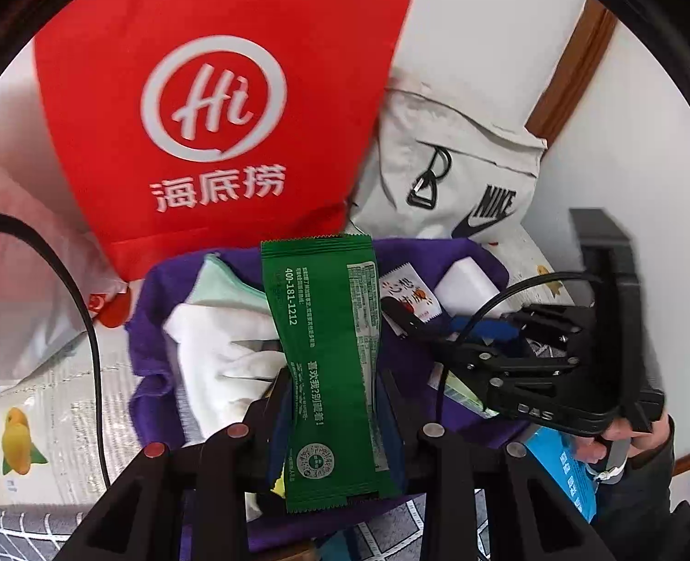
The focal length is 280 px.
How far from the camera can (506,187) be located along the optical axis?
0.987 feet

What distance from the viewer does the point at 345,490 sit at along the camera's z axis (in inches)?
3.59

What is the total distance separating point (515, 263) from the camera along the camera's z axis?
15.36 inches

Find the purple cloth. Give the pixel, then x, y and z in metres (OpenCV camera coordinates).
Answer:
(155, 317), at (-0.136, 0.024, 0.169)

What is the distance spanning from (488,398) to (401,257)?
0.17 metres

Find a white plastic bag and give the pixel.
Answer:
[18,262]

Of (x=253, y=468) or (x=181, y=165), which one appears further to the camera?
(x=181, y=165)

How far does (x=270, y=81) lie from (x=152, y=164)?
8.9 centimetres

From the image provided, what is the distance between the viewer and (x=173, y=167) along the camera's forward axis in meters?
0.15

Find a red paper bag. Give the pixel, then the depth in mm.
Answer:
[210,124], 137 mm

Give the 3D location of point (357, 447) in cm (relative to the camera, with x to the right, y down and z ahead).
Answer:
(0.6, 6.9, 10.2)

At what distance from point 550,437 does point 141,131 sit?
1.225ft

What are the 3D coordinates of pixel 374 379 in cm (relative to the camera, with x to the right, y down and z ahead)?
(1.3, 4.2, 11.5)

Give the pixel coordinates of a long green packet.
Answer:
[325, 336]

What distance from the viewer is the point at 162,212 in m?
0.17

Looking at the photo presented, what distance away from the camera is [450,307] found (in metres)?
0.27

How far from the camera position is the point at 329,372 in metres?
0.11

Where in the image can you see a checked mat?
(18,538)

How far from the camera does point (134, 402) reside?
0.13 metres

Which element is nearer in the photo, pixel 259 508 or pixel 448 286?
pixel 259 508

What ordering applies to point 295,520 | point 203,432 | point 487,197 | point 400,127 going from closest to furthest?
point 295,520
point 203,432
point 400,127
point 487,197
